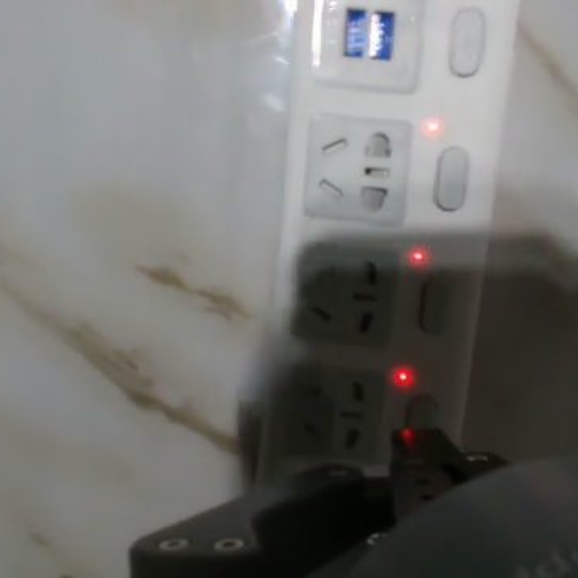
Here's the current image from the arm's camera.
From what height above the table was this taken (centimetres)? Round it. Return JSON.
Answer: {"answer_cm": 27}
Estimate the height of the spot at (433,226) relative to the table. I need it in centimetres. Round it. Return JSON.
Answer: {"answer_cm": 3}
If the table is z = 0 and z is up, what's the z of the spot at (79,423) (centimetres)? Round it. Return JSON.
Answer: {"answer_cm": 0}
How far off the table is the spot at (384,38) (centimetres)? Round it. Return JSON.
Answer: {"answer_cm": 3}
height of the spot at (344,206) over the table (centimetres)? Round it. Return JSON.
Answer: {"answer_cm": 3}
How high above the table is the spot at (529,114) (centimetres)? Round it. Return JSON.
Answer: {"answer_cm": 0}
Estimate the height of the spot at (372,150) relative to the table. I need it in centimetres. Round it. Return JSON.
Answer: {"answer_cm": 3}
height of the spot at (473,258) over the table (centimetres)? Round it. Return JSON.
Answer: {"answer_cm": 3}
